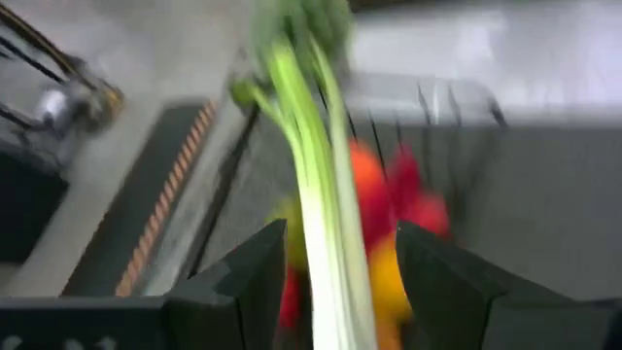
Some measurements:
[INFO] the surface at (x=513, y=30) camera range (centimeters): 38.7
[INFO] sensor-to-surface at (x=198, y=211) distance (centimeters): 42.9
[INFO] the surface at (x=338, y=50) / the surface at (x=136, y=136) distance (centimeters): 216.1
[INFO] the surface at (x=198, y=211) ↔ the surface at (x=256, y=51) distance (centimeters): 22.5
